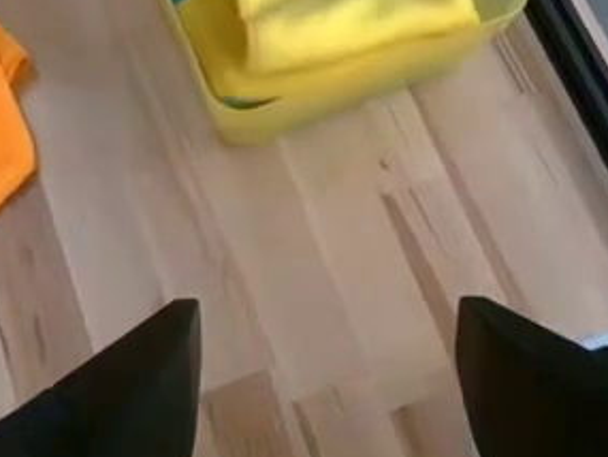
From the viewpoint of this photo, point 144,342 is 8.7 centimetres away.
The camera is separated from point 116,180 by 38.6 centimetres.
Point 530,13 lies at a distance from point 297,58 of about 18.1 centimetres.
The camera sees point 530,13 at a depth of 45.1 centimetres.
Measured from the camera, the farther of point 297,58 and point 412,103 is point 412,103.
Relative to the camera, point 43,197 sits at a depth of 37.8 centimetres.
